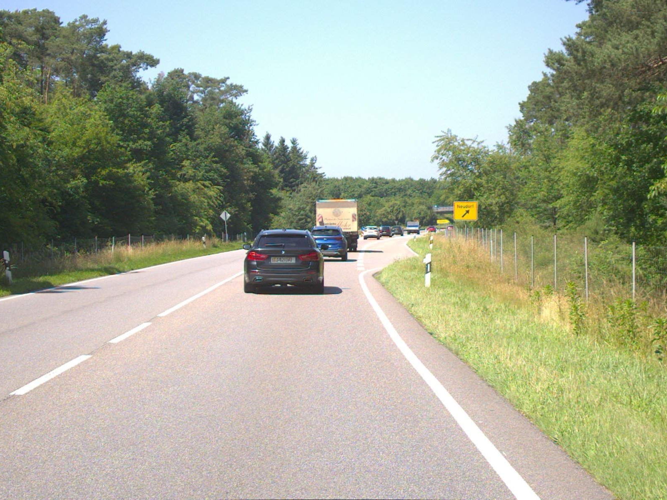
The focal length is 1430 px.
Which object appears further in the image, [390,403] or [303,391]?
[303,391]

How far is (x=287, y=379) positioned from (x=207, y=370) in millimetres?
1200

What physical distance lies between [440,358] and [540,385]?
379 centimetres

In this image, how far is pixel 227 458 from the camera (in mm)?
9573

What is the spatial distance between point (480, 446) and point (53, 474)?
3.06 metres

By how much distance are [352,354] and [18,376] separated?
440cm

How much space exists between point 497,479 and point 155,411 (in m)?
3.90

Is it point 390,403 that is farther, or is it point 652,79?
point 652,79

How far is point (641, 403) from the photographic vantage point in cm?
1164

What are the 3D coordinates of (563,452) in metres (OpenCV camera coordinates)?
(1.59, 1.39, 9.88)

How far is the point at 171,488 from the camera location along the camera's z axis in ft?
27.4

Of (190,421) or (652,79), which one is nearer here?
(190,421)

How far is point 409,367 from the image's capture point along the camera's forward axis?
1573 centimetres

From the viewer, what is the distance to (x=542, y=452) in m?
9.86

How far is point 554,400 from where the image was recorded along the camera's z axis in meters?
11.7

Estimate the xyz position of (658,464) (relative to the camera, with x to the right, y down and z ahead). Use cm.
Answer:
(193, 127, 851)

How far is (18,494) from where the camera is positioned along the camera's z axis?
811 cm

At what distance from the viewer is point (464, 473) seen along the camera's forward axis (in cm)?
896

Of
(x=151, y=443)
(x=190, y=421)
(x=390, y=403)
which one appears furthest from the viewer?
(x=390, y=403)

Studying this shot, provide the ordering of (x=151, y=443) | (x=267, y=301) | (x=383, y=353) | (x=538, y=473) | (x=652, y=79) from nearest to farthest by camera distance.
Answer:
1. (x=538, y=473)
2. (x=151, y=443)
3. (x=383, y=353)
4. (x=267, y=301)
5. (x=652, y=79)

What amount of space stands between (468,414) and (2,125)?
120 ft

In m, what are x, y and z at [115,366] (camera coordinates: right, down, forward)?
(-2.38, 1.26, 15.58)

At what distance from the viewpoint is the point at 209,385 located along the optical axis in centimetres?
1381
